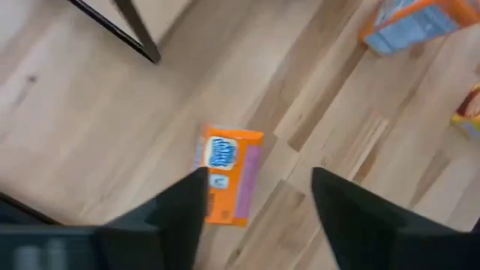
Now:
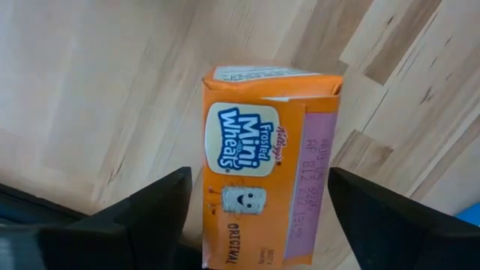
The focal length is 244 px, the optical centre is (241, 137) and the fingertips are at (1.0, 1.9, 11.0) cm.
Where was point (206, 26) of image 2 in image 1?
[196, 103]
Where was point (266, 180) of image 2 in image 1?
[229, 172]
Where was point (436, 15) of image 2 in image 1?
[323, 117]
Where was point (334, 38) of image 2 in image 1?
[270, 122]
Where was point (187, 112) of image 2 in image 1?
[172, 153]
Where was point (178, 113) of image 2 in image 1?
[165, 154]
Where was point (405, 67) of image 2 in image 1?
[310, 144]
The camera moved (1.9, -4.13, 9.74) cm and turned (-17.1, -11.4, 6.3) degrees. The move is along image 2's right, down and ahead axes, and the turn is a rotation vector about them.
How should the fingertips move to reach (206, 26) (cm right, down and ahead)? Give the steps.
Match in image 1: (196, 103)
Lens distortion: small
With the camera's turn undone = (196, 103) rotated by (17.1, 11.4, -6.3) degrees = (236, 27)
Shift in x = 236 - 206 = 30 px
Pixels from centre = 236 - 241 = -5 px
Depth = (focal length * move right - pixels from centre * move ahead) / shift = (244 * 1.9 - (-5) * 9.74) / 30 = (463.6 - (-48.7)) / 30 = 512.3 / 30 = 17.1 cm
Right of the camera = (x - centre x) * depth / focal length = (206 - 241) * 17.1 / 244 = -2.5 cm
Down from the camera = (y - centre y) * depth / focal length = (26 - 137) * 17.1 / 244 = -7.8 cm
From the fingertips = (right, down, depth) - fingertips = (-2.5, -7.8, 17.1) - (1.0, 1.9, 11.0) = (-3.5, -9.7, 6.1) cm
Between the fingers? no
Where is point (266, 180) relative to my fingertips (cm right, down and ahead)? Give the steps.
Match in image 1: (229, 172)
Lens distortion: small
With the camera's turn undone = (229, 172) rotated by (17.1, 11.4, -6.3) degrees = (278, 97)
Shift in y = 97 - 180 = -83 px
Pixels from centre = 97 - 137 = -40 px
Depth = (focal length * move down - pixels from centre * move ahead) / shift = (244 * (-4.13) - (-40) * 9.74) / (-83) = (-1007.72 - (-389.6)) / (-83) = -618.12 / (-83) = 7.4 cm
Right of the camera = (x - centre x) * depth / focal length = (266 - 241) * 7.4 / 244 = 0.8 cm
Down from the camera = (y - centre y) * depth / focal length = (180 - 137) * 7.4 / 244 = 1.3 cm
From the fingertips = (right, down, depth) - fingertips = (0.8, 1.3, 7.4) - (1.0, 1.9, 11.0) = (-0.2, -0.6, -3.6) cm
Between the fingers? maybe
